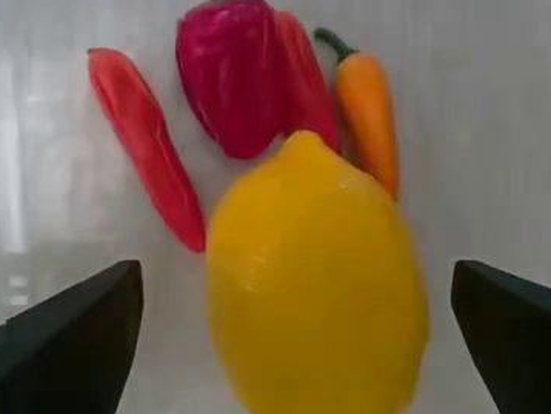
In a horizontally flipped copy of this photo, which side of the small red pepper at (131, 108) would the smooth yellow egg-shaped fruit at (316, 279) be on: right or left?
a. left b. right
a
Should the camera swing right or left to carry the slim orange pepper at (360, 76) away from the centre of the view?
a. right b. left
b
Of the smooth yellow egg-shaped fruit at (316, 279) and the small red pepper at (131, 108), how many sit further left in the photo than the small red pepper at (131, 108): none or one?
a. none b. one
a
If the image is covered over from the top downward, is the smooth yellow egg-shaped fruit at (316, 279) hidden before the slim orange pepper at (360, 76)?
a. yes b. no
b
